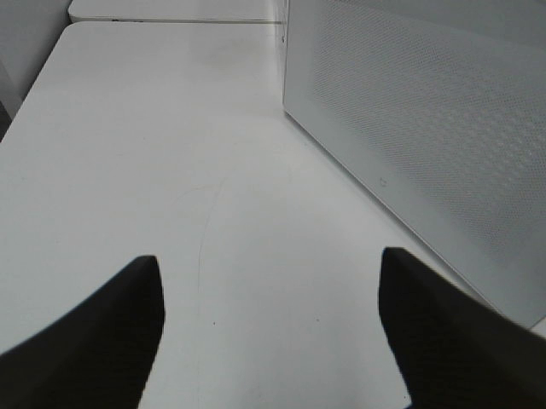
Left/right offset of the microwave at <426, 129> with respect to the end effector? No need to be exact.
Right by 13 cm
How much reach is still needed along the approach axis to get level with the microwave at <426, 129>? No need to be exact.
24 cm
